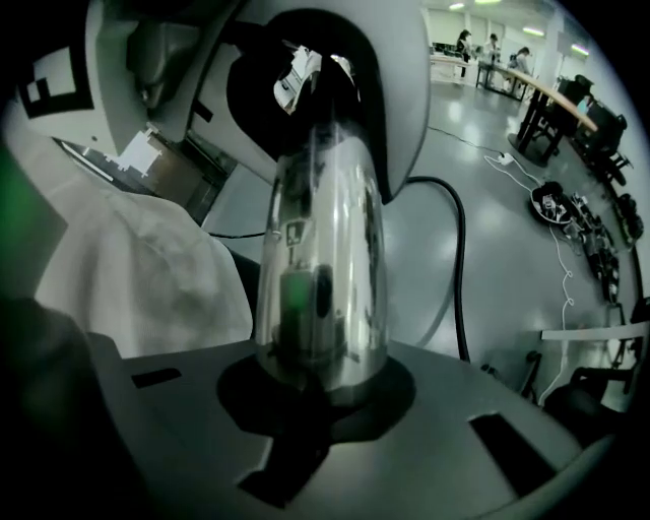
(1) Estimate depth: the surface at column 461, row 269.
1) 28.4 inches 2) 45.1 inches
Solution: 1
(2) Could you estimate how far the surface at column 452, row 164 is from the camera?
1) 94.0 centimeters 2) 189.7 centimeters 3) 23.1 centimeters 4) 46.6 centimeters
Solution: 1
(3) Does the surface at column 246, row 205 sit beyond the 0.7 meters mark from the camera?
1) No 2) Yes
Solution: 2
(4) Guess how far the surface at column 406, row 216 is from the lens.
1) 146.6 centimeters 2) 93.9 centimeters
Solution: 2
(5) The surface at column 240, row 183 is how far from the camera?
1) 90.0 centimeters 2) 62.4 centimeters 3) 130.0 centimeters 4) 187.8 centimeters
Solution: 4
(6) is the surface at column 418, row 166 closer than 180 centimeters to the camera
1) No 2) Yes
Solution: 2
